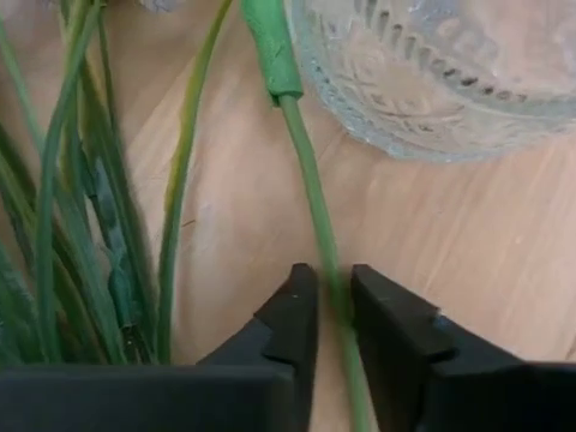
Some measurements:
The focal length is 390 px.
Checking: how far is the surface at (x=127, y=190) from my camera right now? It's 98 mm away.
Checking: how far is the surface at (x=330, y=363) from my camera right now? It's 99 mm away.
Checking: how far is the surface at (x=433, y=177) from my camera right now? It's 104 mm away.
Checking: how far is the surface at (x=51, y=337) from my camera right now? It's 96 mm away.
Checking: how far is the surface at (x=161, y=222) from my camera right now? It's 98 mm away.
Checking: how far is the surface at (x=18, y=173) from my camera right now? It's 100 mm away.
